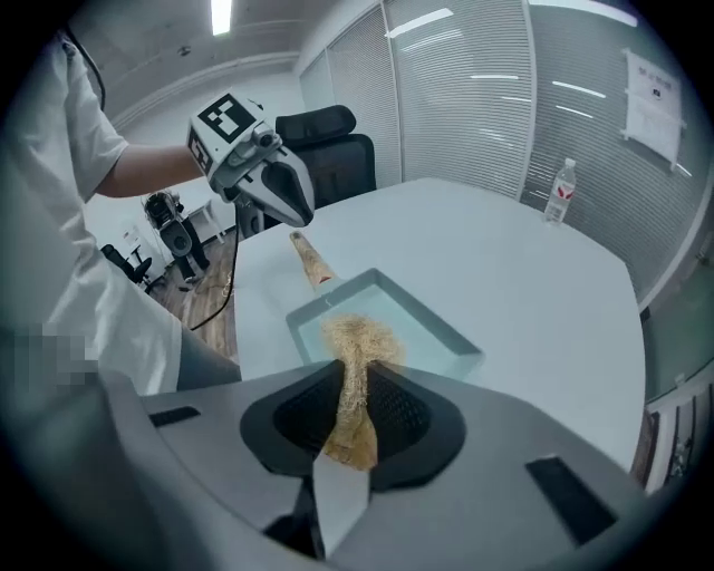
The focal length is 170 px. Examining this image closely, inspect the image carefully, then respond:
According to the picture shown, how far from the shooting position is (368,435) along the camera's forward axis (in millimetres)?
85

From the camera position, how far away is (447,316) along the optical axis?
20.1 cm

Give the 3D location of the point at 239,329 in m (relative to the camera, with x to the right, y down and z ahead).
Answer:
(-0.193, 0.074, 0.232)

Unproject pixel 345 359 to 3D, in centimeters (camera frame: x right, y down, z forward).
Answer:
(-1.0, 5.2, 10.9)

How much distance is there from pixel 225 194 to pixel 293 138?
0.517 m

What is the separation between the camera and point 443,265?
0.886ft

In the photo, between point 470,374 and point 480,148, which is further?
point 480,148

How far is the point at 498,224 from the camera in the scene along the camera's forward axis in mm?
343

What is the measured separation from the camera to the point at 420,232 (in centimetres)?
35.7

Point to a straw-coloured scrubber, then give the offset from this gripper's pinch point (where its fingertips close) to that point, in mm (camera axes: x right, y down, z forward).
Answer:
[354,334], offset (3, -17, 10)

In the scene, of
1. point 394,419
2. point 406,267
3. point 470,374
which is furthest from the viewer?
point 406,267

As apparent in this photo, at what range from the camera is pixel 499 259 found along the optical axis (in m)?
0.257

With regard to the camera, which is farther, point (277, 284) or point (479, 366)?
point (277, 284)

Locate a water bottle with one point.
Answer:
(560, 191)

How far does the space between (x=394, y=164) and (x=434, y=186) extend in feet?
3.278

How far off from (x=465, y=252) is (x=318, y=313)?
11.08 inches

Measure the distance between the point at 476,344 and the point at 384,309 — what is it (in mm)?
123

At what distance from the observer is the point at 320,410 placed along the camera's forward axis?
74mm

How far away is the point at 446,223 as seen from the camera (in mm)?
372
